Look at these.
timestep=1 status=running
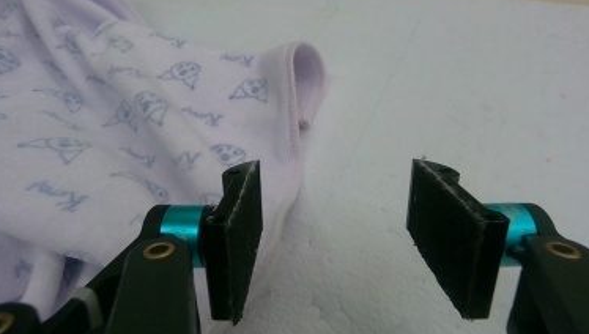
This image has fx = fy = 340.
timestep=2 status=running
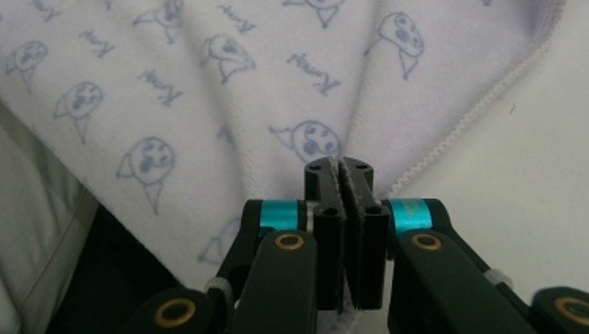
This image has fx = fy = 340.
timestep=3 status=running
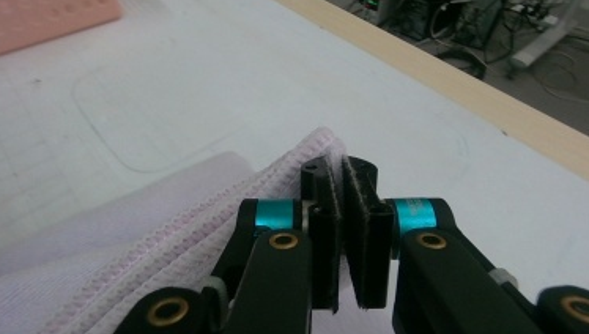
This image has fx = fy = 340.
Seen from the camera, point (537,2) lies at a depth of 64 inches.
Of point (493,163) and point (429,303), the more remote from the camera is point (493,163).
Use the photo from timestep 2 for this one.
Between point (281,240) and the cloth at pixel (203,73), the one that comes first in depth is point (281,240).
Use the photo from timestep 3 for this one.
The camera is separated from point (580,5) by 66 inches.
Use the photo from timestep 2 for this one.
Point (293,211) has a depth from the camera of 3 inches.
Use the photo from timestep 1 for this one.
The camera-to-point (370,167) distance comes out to 7 inches.
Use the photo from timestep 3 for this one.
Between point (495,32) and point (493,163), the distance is 65 inches.
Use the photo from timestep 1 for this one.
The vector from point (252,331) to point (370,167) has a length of 4 inches.
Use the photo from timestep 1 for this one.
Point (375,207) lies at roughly 7 inches from the camera.
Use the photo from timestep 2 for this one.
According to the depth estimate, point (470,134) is 6 inches from the camera.
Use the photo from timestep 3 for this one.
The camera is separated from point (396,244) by 3 inches.
